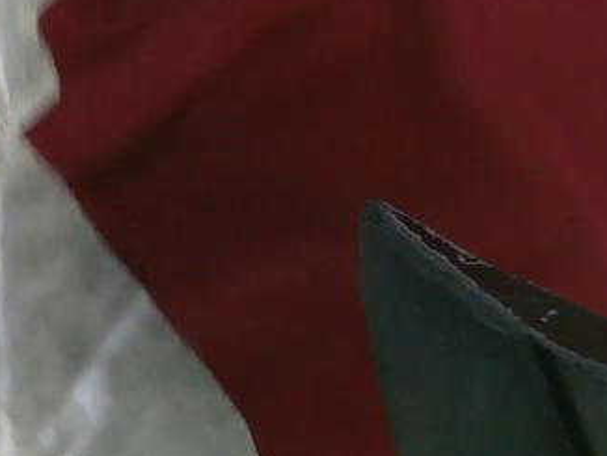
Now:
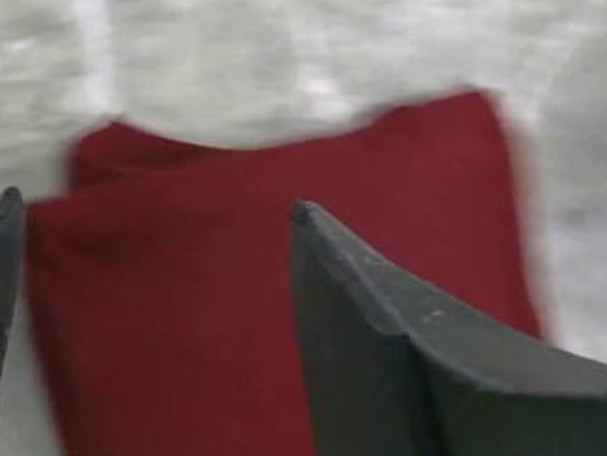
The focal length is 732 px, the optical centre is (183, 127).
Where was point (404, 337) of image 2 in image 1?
on the gripper
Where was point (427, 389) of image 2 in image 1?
on the gripper
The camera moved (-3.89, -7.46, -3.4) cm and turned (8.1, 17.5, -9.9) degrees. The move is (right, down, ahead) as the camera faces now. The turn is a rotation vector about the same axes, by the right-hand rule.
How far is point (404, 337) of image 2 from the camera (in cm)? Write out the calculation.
Same point in image 1: it moves with the camera, so can't triangulate
Estimated depth ≈ 7.9 cm
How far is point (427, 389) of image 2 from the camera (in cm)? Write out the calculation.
Same point in image 1: it moves with the camera, so can't triangulate
Estimated depth ≈ 6.5 cm
